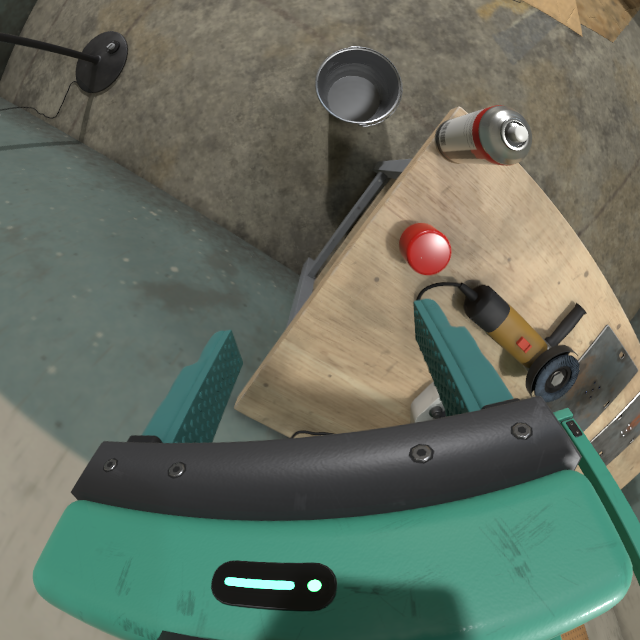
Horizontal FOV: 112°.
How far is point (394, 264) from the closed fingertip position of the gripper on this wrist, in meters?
0.349

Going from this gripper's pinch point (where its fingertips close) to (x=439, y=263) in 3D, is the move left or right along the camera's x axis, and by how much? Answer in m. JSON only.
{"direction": "right", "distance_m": 0.158}

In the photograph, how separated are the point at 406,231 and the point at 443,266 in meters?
0.072

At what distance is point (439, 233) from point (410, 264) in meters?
0.057

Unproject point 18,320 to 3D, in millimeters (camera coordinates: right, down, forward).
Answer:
(-539, 1, 412)

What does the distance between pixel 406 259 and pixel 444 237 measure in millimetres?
60

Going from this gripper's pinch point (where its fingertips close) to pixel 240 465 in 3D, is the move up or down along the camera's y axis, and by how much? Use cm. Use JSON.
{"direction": "down", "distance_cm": 2.3}

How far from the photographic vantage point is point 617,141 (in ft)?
3.299

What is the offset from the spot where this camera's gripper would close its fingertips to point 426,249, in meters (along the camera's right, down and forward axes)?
(0.138, -0.099, 0.256)

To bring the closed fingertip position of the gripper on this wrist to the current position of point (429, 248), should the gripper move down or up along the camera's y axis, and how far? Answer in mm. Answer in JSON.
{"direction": "up", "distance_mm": 100}

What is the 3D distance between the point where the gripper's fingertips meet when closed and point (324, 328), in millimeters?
372

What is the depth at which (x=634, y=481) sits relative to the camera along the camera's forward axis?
3.216 feet

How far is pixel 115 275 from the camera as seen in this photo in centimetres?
68.2

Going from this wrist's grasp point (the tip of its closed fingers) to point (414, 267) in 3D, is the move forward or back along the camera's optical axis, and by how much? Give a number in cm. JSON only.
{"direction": "forward", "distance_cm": 26.8}

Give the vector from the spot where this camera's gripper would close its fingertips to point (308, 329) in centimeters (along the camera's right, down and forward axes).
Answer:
(-2.0, 0.9, 37.4)

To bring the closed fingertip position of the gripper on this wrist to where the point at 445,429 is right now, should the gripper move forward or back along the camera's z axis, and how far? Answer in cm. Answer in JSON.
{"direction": "back", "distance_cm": 9.4}

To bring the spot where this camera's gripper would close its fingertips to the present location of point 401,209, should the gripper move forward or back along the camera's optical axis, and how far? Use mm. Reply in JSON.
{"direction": "forward", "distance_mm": 283}

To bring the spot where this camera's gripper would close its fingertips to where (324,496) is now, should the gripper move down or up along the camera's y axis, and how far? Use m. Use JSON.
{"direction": "down", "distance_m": 0.024}

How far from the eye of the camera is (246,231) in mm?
1348

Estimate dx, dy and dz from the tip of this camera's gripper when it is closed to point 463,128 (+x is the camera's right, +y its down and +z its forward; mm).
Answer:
(153, -213, 137)
